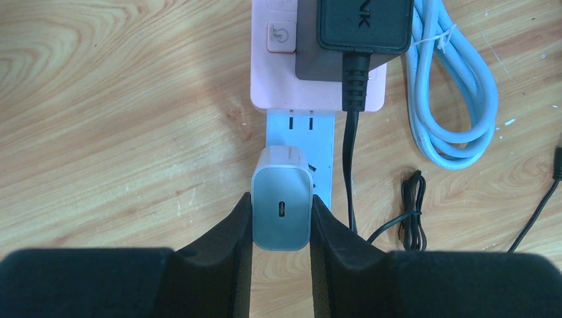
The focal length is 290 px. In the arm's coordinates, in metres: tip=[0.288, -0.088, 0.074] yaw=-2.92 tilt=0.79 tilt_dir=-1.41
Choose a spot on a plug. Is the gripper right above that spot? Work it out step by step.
Plug: at (281, 206)
Where the gripper would land: (284, 197)
Gap right in the picture ~ -0.003 m
Gap up in the picture ~ 0.001 m
Picture right, in the arm's axes = (cos(yaw), sin(yaw)) = (cos(-2.92), sin(-2.92)) = (-0.976, -0.220)
Picture up, in the arm's axes = (-sin(yaw), cos(yaw)) = (0.220, -0.976)
Move = gap right * picture right + gap up * picture up = -0.003 * (-0.976, -0.220) + 0.001 * (0.220, -0.976) = (0.003, 0.000) m
New position = tip + move = (0.288, -0.088) + (0.003, 0.000) = (0.291, -0.088) m
Distance to move = sqrt(0.003**2 + 0.000**2) = 0.003 m
Lined up (within 0.02 m)? 0.003 < 0.02, so yes
